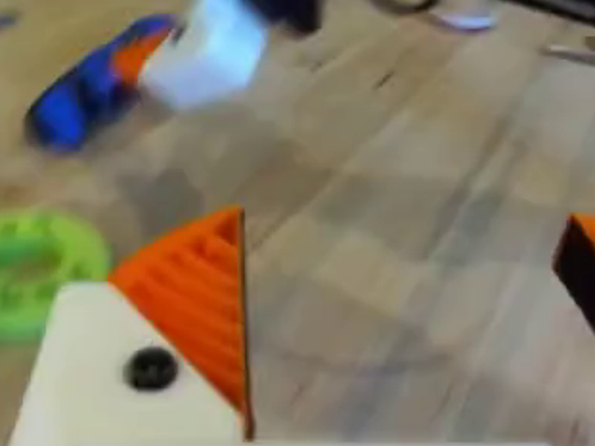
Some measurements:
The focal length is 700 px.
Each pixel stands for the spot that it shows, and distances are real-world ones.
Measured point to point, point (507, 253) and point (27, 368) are 12.4 inches apart.
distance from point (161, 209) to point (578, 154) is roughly 14.4 inches
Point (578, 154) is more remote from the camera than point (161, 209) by 6.1 inches.
